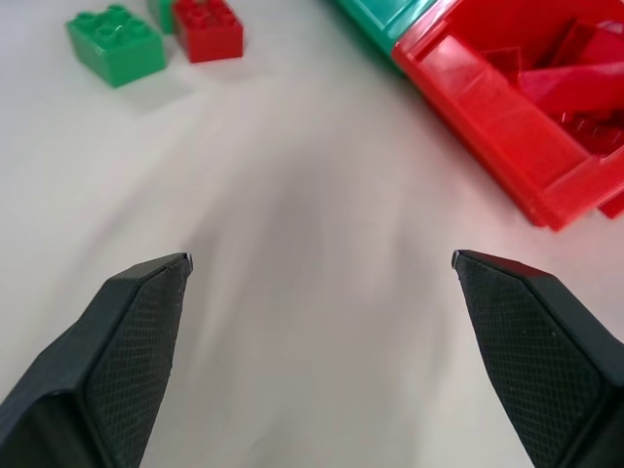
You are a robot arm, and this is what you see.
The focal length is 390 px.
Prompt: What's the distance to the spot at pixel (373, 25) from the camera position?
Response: 21.0 cm

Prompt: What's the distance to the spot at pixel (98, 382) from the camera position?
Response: 5.8 cm

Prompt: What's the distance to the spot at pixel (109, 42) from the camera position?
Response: 17.0 cm

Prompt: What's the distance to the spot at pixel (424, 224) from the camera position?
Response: 17.5 cm

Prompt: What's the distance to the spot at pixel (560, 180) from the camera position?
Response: 15.7 cm

